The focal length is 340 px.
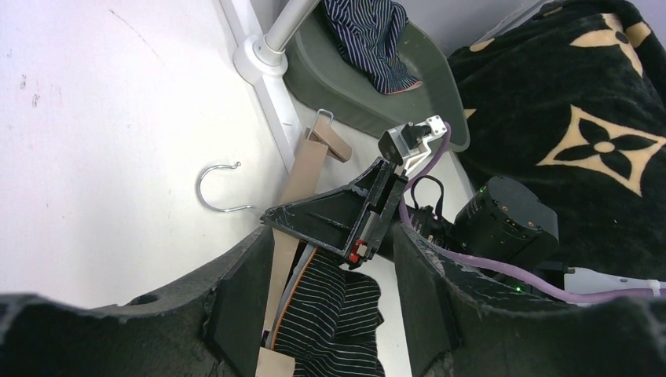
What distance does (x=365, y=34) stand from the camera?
53.0cm

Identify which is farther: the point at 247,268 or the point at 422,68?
the point at 422,68

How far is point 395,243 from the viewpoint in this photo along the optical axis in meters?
0.143

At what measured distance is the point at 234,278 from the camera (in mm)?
91

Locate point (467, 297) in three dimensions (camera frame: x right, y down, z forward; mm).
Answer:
(28, 23, 72)

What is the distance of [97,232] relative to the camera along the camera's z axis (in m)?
0.243

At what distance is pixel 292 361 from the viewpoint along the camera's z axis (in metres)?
0.259

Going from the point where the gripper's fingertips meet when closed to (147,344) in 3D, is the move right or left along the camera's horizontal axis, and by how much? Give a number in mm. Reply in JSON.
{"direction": "left", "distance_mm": 26}

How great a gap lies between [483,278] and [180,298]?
7.5 cm

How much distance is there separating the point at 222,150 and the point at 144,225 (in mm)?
104

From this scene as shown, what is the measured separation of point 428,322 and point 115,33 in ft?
1.196

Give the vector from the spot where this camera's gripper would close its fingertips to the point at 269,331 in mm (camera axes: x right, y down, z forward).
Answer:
(-51, 91, 113)

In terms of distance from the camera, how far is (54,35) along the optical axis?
0.276 metres

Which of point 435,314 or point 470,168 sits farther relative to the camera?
point 470,168

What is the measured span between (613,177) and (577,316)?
579 millimetres

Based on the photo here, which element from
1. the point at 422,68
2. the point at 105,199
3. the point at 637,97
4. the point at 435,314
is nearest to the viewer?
the point at 435,314

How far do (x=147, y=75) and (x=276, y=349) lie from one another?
27.0 cm

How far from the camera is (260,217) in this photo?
33.2 cm

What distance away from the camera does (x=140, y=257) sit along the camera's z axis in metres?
0.254

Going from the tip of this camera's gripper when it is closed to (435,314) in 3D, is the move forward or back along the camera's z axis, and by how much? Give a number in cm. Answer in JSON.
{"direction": "back", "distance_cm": 6.3}

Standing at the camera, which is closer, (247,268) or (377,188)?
(247,268)

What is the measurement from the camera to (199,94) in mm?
342

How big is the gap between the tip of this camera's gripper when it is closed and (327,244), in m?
0.145

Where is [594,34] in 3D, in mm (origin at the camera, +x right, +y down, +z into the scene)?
(415, -250, 543)

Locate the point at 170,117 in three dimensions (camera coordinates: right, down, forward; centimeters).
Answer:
(-15.5, -6.7, 31.3)

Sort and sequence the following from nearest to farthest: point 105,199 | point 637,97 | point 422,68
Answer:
point 105,199
point 637,97
point 422,68

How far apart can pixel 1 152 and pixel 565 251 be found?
653 mm
